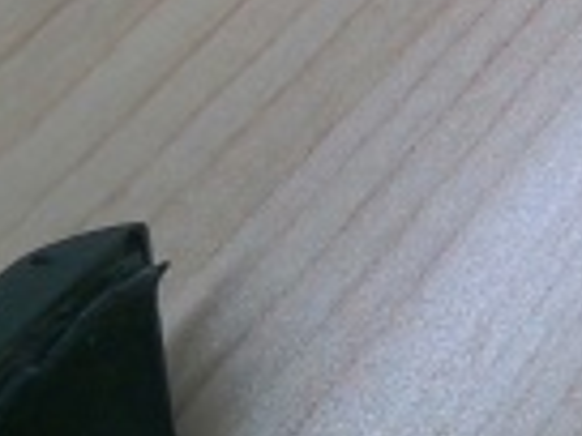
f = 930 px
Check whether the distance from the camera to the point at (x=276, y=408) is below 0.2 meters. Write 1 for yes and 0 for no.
1
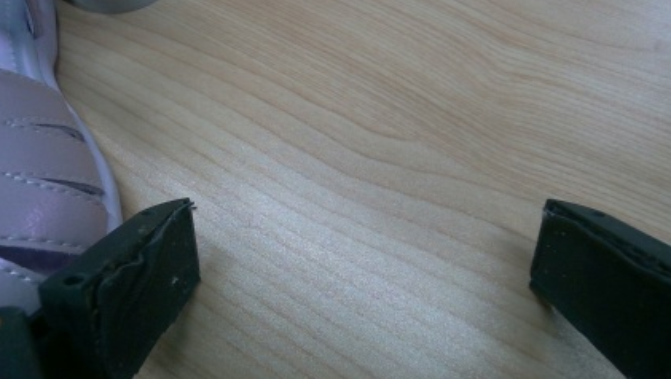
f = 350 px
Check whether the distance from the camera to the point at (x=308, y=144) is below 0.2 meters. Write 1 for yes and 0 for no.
1
